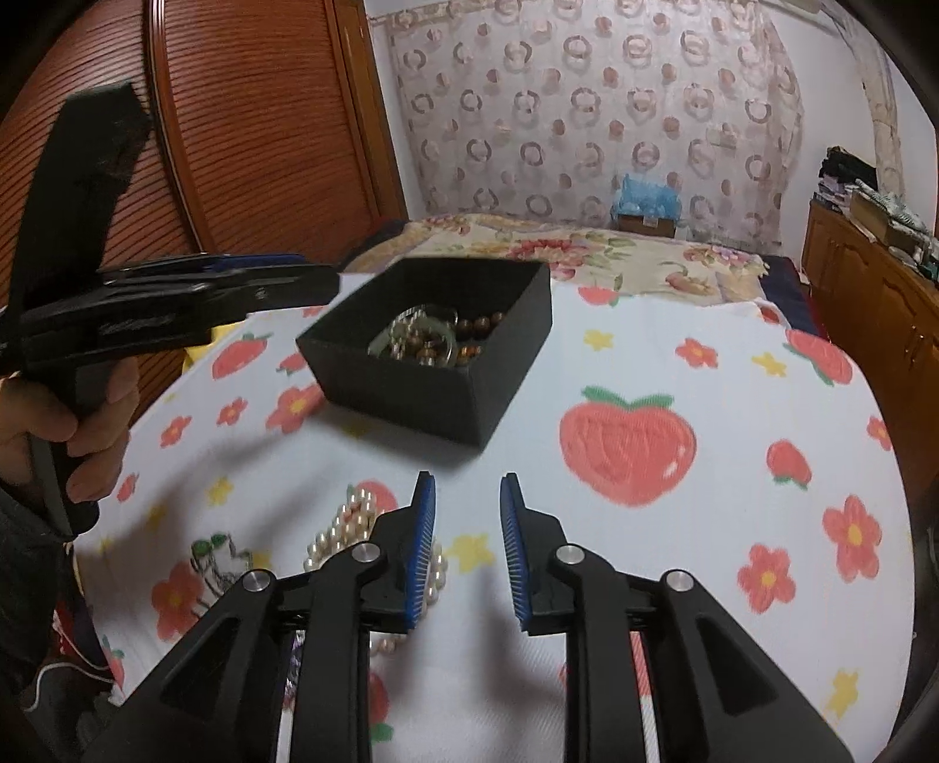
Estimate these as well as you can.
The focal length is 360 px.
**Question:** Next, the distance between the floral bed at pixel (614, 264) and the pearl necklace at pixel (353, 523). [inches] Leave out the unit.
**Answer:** 42.2

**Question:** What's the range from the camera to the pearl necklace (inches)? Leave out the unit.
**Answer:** 6.7

